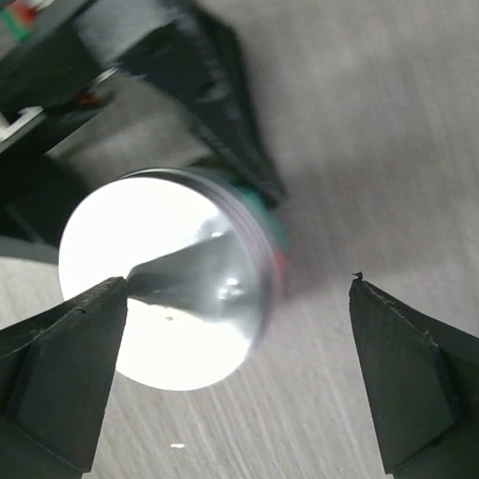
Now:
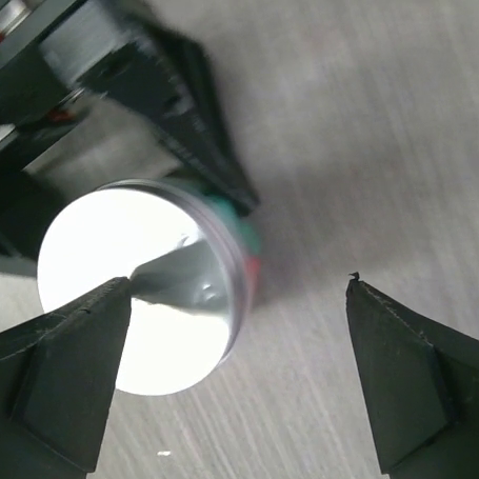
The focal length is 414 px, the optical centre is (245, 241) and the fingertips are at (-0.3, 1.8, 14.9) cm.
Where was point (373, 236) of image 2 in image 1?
[403, 235]
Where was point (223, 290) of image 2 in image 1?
[250, 285]
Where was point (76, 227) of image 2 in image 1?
[100, 215]
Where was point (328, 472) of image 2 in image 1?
[344, 473]
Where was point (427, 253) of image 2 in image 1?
[460, 254]
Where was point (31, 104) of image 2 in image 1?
[59, 86]
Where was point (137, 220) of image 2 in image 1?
[165, 211]
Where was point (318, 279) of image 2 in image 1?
[343, 277]
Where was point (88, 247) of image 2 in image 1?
[114, 237]
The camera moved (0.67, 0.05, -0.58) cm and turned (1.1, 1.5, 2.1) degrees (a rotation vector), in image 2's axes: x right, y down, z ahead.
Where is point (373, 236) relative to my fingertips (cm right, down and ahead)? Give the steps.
Match in image 1: (403, 235)
Lens distortion: small
Without the rotation = (403, 235) rotated by (-1.1, -1.5, -2.1) degrees = (390, 237)
Parallax in x = 390 - 373 = 17 px
Pixels from centre = 390 - 245 = 145 px
Depth = (focal length * move right - pixels from centre * move ahead) / parallax = (414 * 0.67 - 145 * (-0.58)) / 17 = (277.38 - (-84.1)) / 17 = 361.48 / 17 = 21.3 cm
Right of the camera = (x - centre x) * depth / focal length = (373 - 245) * 21.3 / 414 = 6.6 cm
Down from the camera = (y - centre y) * depth / focal length = (236 - 241) * 21.3 / 414 = -0.3 cm
Offset = (right, down, depth) - fingertips = (6.6, -0.3, 21.3) - (-0.3, 1.8, 14.9) = (6.9, -2.1, 6.4) cm
Between the fingers? no
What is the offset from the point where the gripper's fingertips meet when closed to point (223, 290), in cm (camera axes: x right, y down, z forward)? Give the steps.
Match in image 1: (250, 285)
Lens distortion: small
Without the rotation = (250, 285) rotated by (-1.1, -1.5, -2.1) degrees = (241, 293)
Parallax in x = 241 - 223 = 18 px
Pixels from centre = 241 - 245 = -4 px
Depth = (focal length * move right - pixels from centre * move ahead) / parallax = (414 * 0.67 - (-4) * (-0.58)) / 18 = (277.38 - 2.32) / 18 = 275.06 / 18 = 15.3 cm
Right of the camera = (x - centre x) * depth / focal length = (223 - 245) * 15.3 / 414 = -0.8 cm
Down from the camera = (y - centre y) * depth / focal length = (290 - 241) * 15.3 / 414 = 1.8 cm
Offset = (right, down, depth) - fingertips = (-0.8, 1.8, 15.3) - (-0.3, 1.8, 14.9) = (-0.5, 0.0, 0.4) cm
Between the fingers? yes
